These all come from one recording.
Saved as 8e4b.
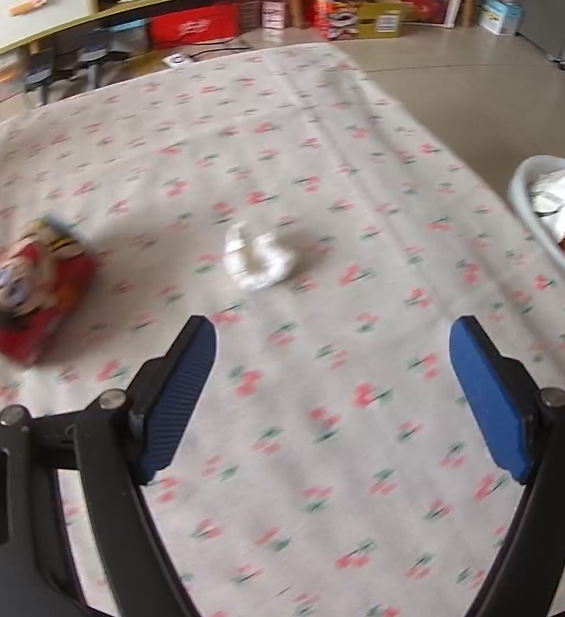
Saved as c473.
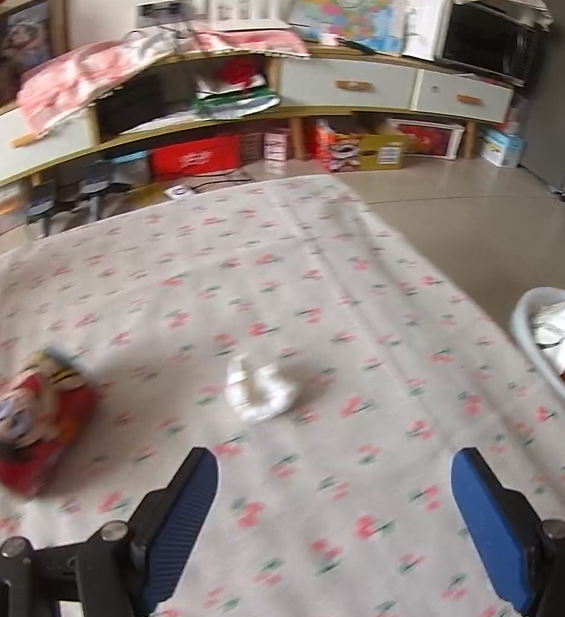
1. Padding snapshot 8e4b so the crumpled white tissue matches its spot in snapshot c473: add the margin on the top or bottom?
Top.
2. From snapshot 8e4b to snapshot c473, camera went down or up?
Up.
